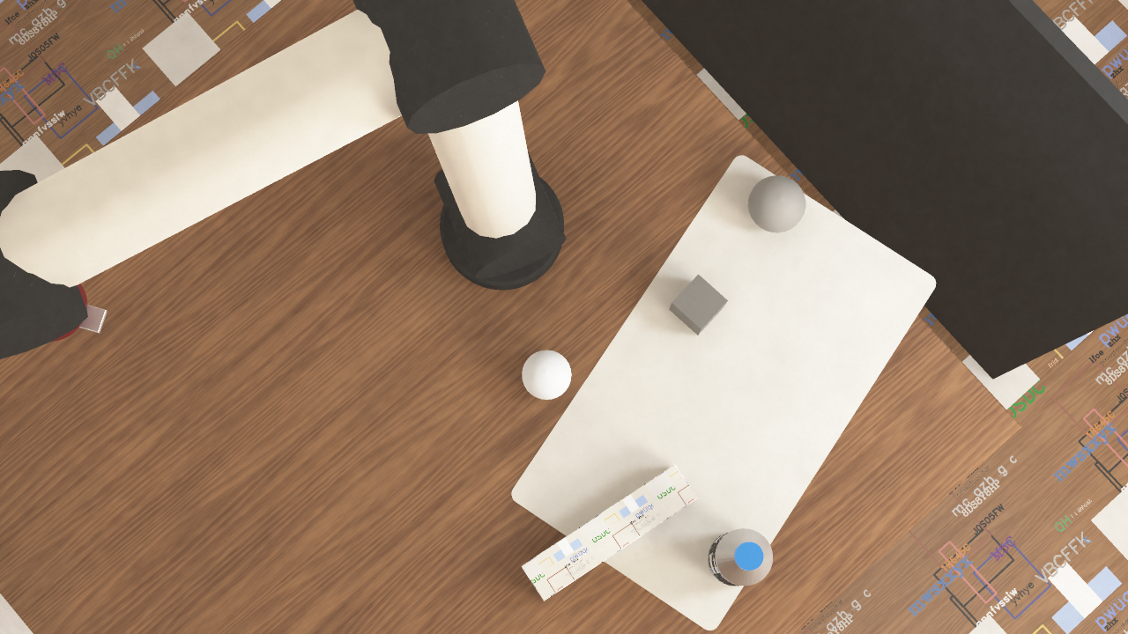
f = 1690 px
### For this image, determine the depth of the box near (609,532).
about 1.89 metres

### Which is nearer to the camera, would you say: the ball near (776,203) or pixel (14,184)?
pixel (14,184)

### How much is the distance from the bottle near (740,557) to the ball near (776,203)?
about 0.41 metres

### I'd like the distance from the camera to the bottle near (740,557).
about 1.78 metres

